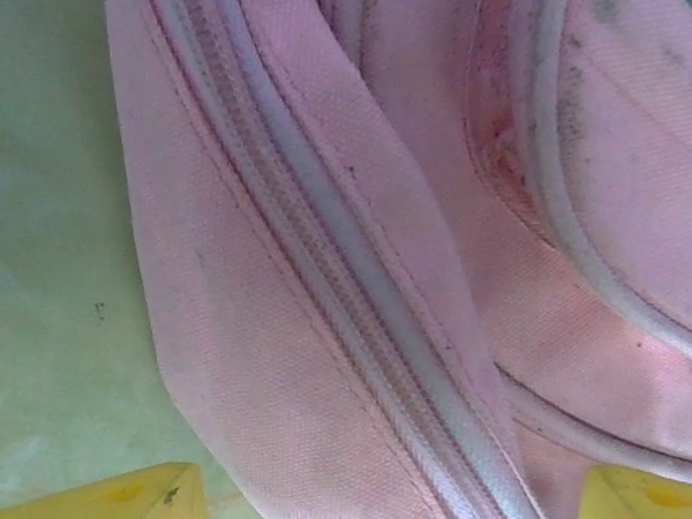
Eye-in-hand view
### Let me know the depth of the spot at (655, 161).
About 11.9cm from the camera.

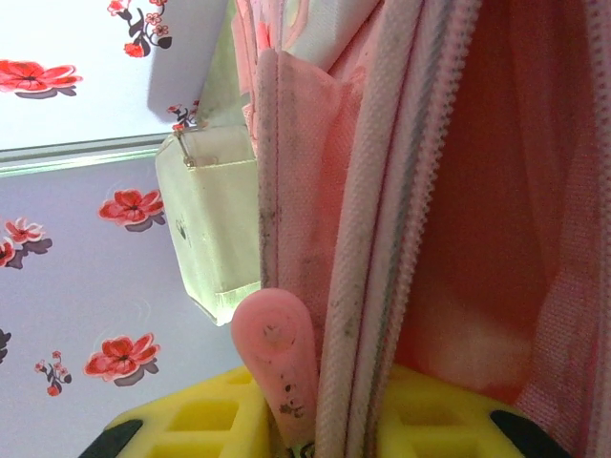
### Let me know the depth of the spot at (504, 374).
About 10.2cm from the camera.

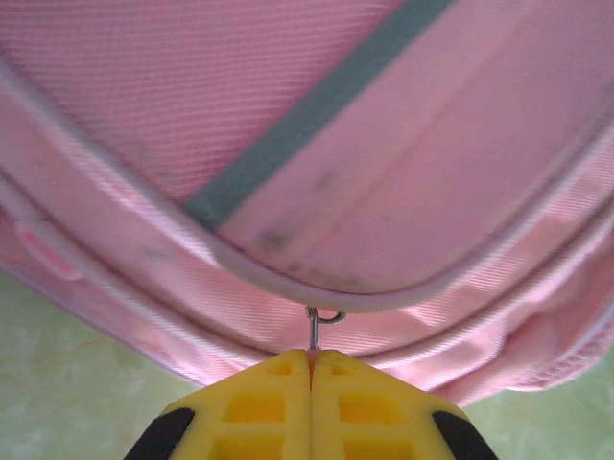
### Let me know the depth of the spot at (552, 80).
About 10.6cm from the camera.

